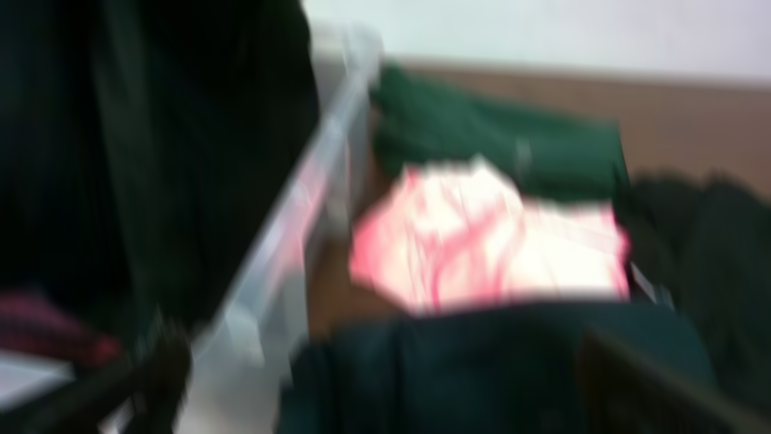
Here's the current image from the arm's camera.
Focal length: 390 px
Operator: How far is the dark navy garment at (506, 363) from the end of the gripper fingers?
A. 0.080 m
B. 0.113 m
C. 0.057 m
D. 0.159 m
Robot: B
